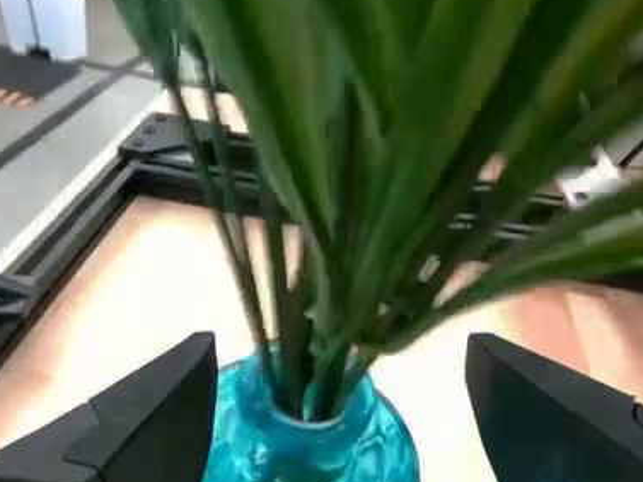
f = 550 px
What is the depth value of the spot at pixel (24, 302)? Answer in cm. Its depth is about 22.9 centimetres.
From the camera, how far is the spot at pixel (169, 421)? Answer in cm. Roughly 7.4 centimetres from the viewpoint.
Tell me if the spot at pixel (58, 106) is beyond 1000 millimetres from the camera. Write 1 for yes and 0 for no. 1
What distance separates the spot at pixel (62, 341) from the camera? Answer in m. Looks like 0.246 metres.
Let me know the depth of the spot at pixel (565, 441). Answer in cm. Estimated at 7.5 centimetres.
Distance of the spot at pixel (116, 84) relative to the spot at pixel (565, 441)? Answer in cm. 268.1 centimetres
